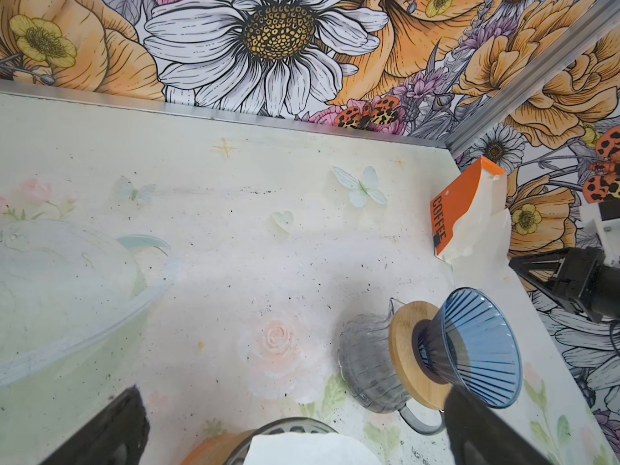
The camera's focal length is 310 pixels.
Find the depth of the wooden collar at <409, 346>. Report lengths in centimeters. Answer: ~31 centimeters
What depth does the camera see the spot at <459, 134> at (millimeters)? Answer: ~805 millimeters
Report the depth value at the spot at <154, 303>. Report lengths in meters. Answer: ~0.32 meters
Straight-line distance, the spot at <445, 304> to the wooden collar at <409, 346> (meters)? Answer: ~0.06 meters
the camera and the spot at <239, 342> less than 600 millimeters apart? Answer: yes
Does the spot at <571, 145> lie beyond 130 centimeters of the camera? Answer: no
